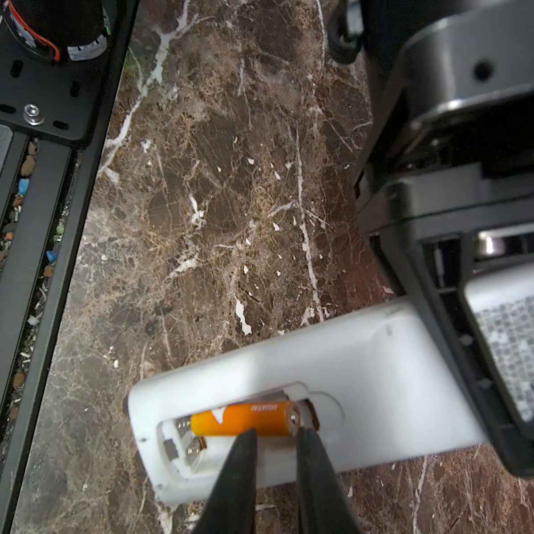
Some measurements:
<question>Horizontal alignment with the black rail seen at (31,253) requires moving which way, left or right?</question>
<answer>left</answer>
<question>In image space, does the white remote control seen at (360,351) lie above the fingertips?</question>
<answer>yes</answer>
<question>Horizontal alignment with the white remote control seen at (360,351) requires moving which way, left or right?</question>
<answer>right</answer>
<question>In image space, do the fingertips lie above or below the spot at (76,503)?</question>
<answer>above</answer>
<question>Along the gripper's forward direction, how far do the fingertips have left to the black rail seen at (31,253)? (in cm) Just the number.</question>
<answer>14.6</answer>
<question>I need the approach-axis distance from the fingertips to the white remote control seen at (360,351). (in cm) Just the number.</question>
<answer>1.5</answer>
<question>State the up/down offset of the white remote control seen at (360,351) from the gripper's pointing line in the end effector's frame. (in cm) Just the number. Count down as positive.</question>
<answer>-2.3</answer>
